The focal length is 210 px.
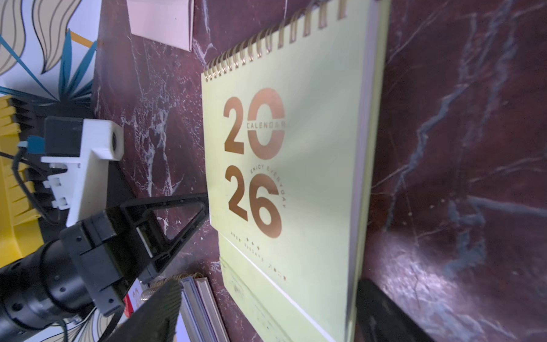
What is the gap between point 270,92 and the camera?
0.108 m

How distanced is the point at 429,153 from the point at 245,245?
0.417 ft

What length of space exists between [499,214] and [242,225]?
13.9 cm

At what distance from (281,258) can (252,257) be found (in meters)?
0.039

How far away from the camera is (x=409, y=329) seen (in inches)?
2.62

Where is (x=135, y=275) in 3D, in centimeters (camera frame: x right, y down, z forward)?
(-11.5, 8.1, 16.6)

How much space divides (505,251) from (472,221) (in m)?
0.015

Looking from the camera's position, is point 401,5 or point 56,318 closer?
point 401,5

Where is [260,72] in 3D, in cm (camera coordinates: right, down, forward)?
(-0.7, -5.0, 11.3)

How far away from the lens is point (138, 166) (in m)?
0.359

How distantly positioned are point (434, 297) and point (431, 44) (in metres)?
0.114

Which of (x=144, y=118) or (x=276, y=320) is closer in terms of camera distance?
(x=276, y=320)

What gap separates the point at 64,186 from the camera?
0.167m

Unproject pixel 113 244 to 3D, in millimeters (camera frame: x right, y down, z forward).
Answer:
(-119, 51, 147)

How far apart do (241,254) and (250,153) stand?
0.277 feet

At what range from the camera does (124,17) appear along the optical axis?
0.962ft

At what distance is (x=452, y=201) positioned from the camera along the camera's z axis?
0.320ft

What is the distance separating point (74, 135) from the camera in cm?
16.0

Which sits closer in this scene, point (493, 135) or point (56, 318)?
point (493, 135)

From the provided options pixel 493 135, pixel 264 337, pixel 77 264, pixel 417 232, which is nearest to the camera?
pixel 493 135

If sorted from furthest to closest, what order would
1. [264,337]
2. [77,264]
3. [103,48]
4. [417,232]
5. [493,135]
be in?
1. [103,48]
2. [264,337]
3. [77,264]
4. [417,232]
5. [493,135]

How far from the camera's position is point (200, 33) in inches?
7.52

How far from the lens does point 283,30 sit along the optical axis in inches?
3.85
